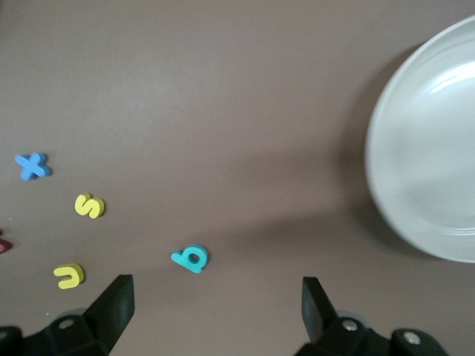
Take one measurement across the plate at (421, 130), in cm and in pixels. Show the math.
Real span ≈ 16.3 cm
Opposite edges: (420, 47), (420, 248)
Span in the image = 248 - 47 = 201 px
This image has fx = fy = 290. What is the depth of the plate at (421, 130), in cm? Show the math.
Depth = focal length * real span / span in the image = 290 * 16.3 / 201 = 23.5 cm
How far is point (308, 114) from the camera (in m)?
0.25
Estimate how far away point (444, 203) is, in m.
0.25
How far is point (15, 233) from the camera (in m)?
0.29
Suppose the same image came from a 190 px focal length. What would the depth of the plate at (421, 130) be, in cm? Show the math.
Depth = focal length * real span / span in the image = 190 * 16.3 / 201 = 15.4 cm
